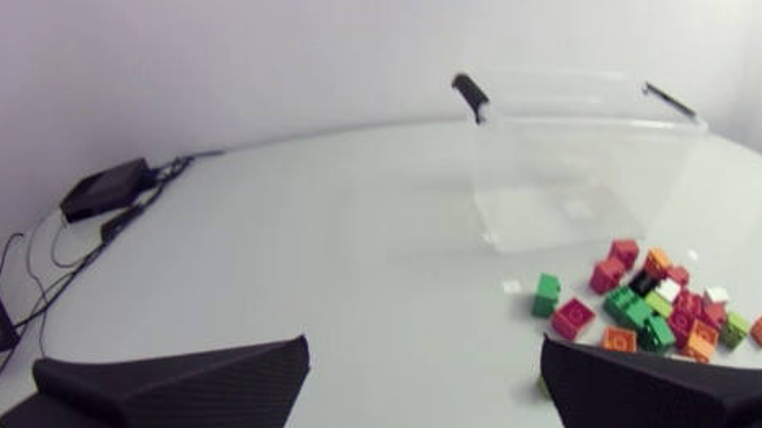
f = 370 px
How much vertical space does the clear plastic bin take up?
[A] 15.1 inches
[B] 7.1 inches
B
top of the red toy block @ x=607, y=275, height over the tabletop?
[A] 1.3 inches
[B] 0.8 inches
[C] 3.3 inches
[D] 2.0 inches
A
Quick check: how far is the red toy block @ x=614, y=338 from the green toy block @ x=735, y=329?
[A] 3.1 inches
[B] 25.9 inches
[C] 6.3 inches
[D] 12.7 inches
C
